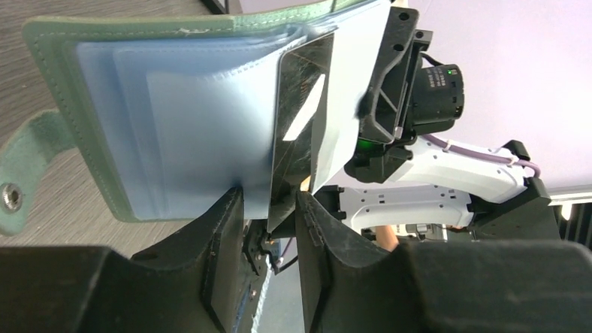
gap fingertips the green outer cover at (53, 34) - 3.9 inches.
